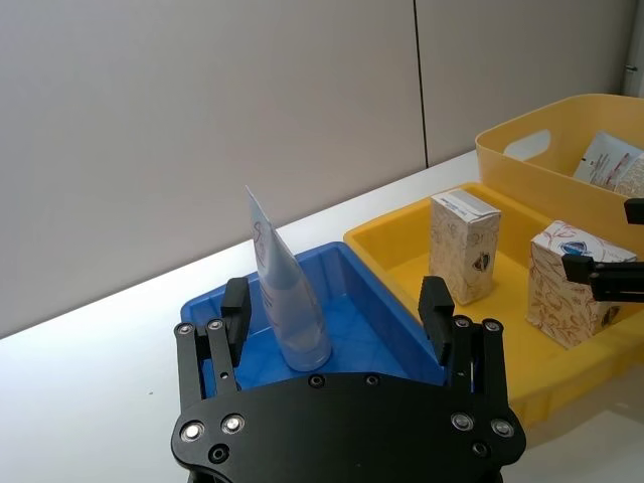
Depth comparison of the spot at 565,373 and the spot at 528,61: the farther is the spot at 528,61.
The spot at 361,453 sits 9.8 cm from the camera.
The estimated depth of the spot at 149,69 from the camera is 41.1 cm.
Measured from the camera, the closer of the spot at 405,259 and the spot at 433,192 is the spot at 405,259.
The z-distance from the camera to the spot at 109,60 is 39.2 cm.
